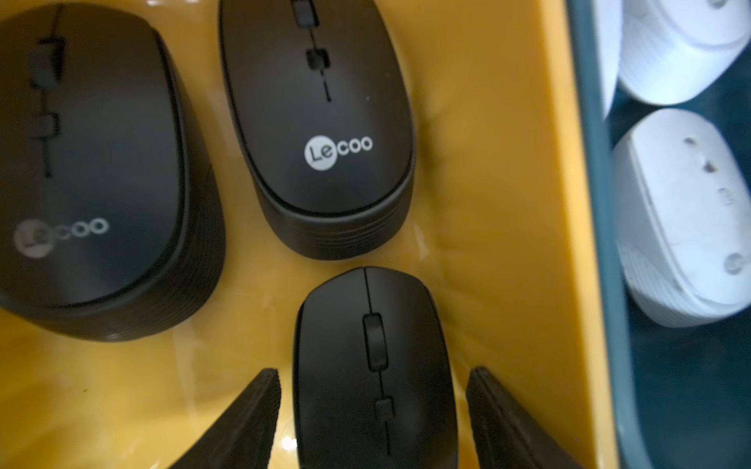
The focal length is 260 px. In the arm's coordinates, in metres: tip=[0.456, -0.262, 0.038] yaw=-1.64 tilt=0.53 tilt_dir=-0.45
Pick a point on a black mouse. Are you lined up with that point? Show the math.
Black mouse: at (373, 345)
Going straight down, the gripper lands at: (372, 382)
Offset right in the picture ≈ -0.001 m
Offset up in the picture ≈ 0.016 m
Picture right, in the arm's axes = (cos(yaw), sin(yaw)) = (cos(-1.64), sin(-1.64)) = (-0.069, -0.998)
Picture up, in the arm's axes = (-sin(yaw), cos(yaw)) = (0.998, -0.069)
Move = offset right · picture right + offset up · picture up = -0.001 · (-0.069, -0.998) + 0.016 · (0.998, -0.069) = (0.016, 0.000) m
New position = tip + move = (0.456, -0.262) + (0.016, 0.000) = (0.472, -0.262) m
Length of the move = √(0.016² + 0.000²) = 0.016 m
Lined up (within 0.02 m)? 0.016 < 0.02, so yes
